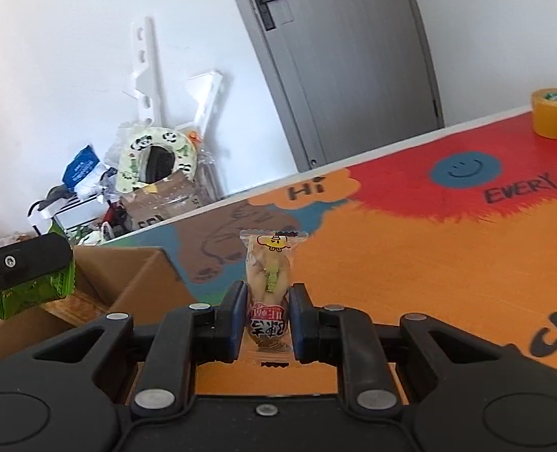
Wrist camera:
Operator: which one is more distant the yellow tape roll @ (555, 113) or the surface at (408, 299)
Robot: The yellow tape roll @ (555, 113)
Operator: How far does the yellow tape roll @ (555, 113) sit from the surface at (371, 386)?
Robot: Approx. 51.3cm
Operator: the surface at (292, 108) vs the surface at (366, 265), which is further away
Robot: The surface at (292, 108)
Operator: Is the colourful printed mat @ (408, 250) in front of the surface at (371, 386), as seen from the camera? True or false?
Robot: False
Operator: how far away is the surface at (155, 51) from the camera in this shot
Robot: Approx. 168.9cm
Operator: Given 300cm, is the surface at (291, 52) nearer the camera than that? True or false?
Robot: True
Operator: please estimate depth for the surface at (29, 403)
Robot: Approx. 4.9cm
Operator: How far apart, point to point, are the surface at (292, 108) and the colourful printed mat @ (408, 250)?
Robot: Approx. 165.5cm
